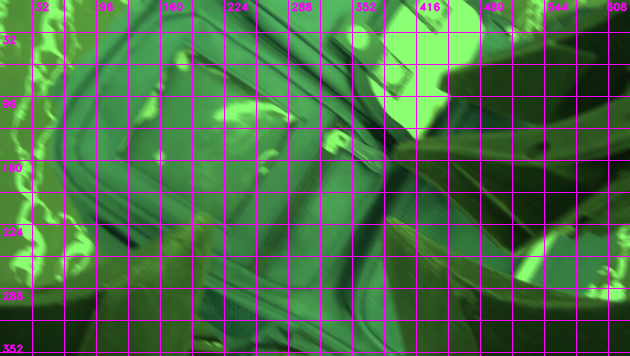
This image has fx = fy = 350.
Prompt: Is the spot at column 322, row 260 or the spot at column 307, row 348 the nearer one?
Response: The spot at column 322, row 260.

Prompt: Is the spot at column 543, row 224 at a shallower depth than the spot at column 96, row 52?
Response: Yes.

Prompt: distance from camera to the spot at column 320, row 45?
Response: ~8.6 in.

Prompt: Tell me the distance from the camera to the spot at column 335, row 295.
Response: ~9.1 in.

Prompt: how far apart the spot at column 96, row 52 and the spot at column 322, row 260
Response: ~7.5 in.

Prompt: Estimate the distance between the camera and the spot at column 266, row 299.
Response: ~9.0 in.

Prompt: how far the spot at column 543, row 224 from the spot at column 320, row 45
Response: ~6.0 in.

